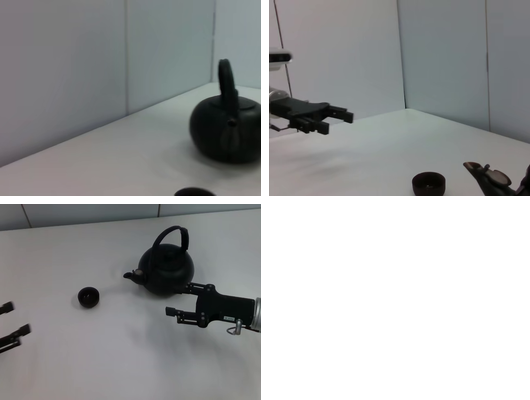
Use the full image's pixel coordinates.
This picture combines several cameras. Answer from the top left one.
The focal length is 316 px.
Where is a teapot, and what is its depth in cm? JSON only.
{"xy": [231, 128], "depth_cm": 40.7}
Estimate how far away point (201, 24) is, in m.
0.897
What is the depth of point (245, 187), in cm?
42.5
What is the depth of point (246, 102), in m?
0.498
